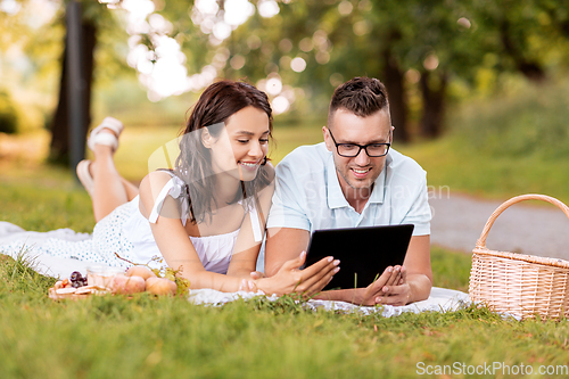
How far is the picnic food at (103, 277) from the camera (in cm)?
274.6
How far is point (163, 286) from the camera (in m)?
2.727
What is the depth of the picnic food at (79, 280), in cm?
277.7
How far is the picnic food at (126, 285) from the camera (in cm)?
269.1
